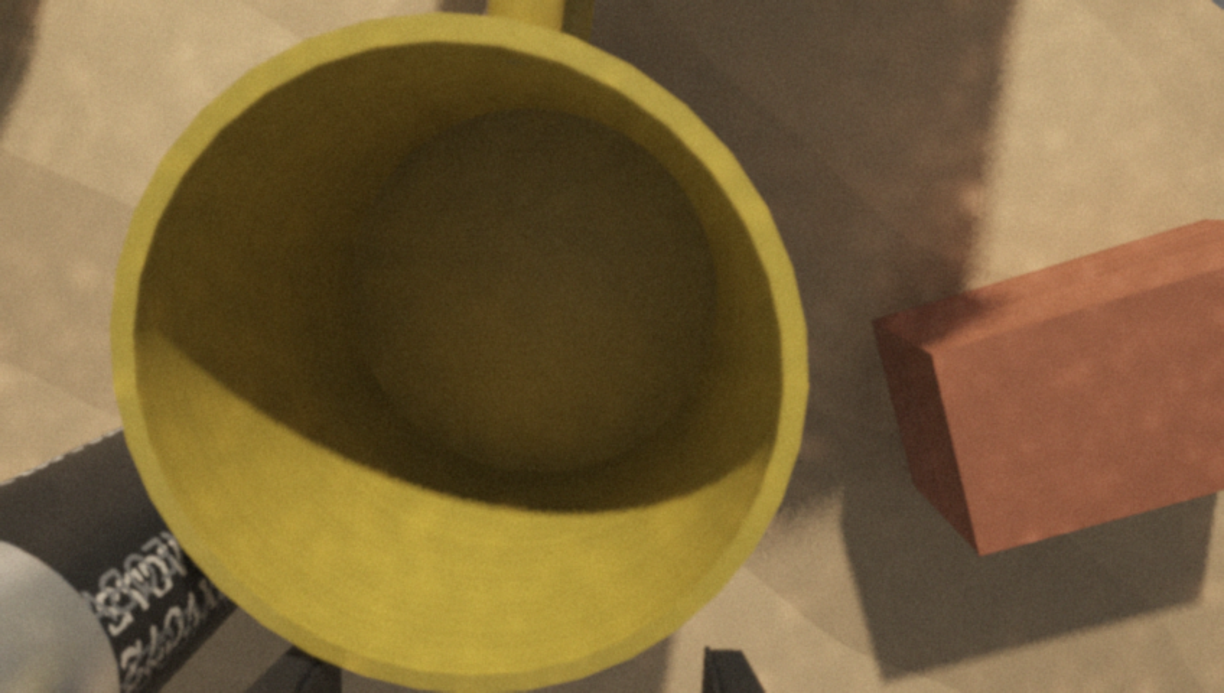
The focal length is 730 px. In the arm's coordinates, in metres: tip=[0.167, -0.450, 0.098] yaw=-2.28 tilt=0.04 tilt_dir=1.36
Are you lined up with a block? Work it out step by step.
Block: at (1065, 390)
Going straight down, the gripper lands at: (562, 494)
Gap right in the picture ≈ 0.095 m
Gap up in the picture ≈ 0.041 m
Picture right, in the arm's axes = (cos(yaw), sin(yaw)) = (cos(-2.28), sin(-2.28)) = (-0.651, -0.759)
Picture up, in the arm's axes = (-sin(yaw), cos(yaw)) = (0.759, -0.651)
Move = gap right * picture right + gap up * picture up = 0.095 * (-0.651, -0.759) + 0.041 * (0.759, -0.651) = (-0.031, -0.099) m
Target = tip + move = (0.167, -0.450) + (-0.031, -0.099) = (0.136, -0.549) m
Length of the move = sqrt((-0.031)^2 + (-0.099)^2) = 0.104 m
Lined up (within 0.02 m)? 0.104 >= 0.02, so no
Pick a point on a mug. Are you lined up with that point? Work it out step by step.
Mug: at (459, 350)
Going straight down, the gripper lands at: (562, 494)
Gap right in the picture ≈ -0.025 m
Gap up in the picture ≈ 0.037 m
Picture right, in the arm's axes = (cos(yaw), sin(yaw)) = (cos(-2.28), sin(-2.28)) = (-0.651, -0.759)
Picture up, in the arm's axes = (-sin(yaw), cos(yaw)) = (0.759, -0.651)
Move = gap right * picture right + gap up * picture up = -0.025 * (-0.651, -0.759) + 0.037 * (0.759, -0.651) = (0.044, -0.005) m
Target = tip + move = (0.167, -0.450) + (0.044, -0.005) = (0.211, -0.455) m
Length of the move = sqrt(0.044^2 + (-0.005)^2) = 0.044 m
Lined up (within 0.02 m)? 0.044 >= 0.02, so no
